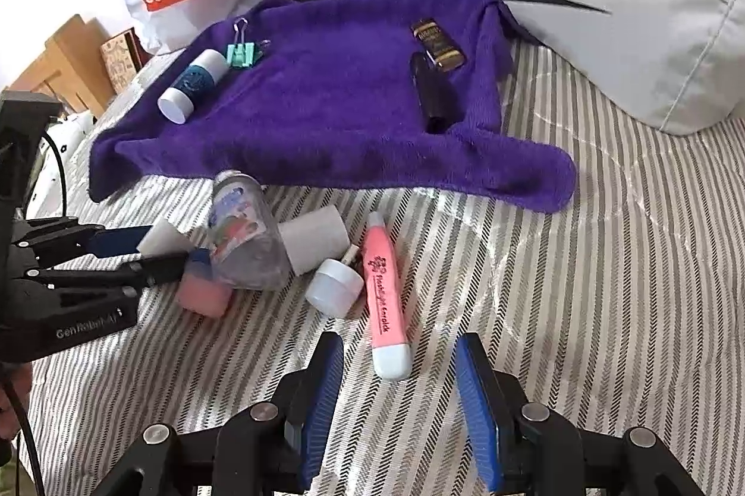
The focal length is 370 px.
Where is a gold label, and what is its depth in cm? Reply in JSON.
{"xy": [439, 44], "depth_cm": 26.1}
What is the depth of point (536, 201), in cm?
18.6
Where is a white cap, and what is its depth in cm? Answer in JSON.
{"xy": [393, 362], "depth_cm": 15.3}
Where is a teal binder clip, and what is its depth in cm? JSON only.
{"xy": [242, 50], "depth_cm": 30.8}
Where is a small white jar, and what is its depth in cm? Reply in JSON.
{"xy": [335, 286], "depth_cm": 16.7}
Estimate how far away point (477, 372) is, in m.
0.094
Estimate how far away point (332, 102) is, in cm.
25.8
